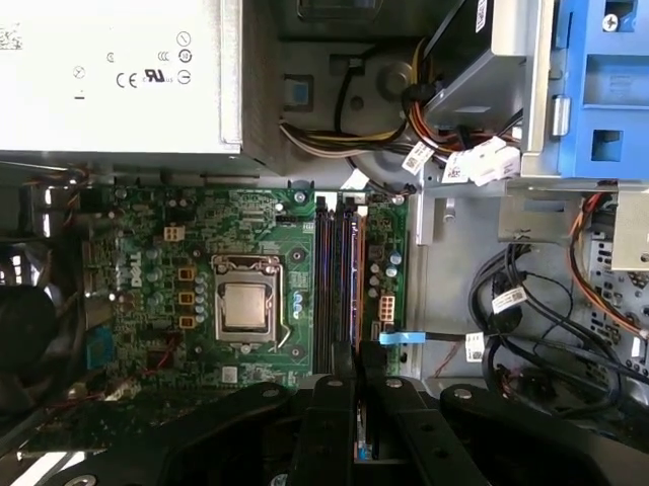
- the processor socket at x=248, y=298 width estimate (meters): 0.050
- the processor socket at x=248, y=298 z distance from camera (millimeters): 298
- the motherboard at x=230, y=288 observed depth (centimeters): 29.7
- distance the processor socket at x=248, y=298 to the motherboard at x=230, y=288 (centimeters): 1.5
